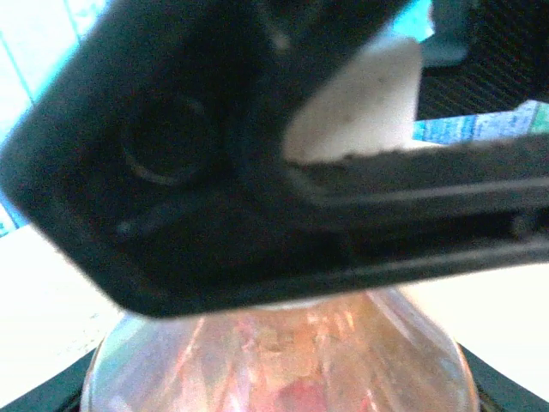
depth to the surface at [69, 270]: 15.1 inches
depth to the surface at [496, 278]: 12.8 inches
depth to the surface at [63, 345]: 11.8 inches
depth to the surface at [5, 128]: 17.4 inches
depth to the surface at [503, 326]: 11.1 inches
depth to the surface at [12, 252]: 16.5 inches
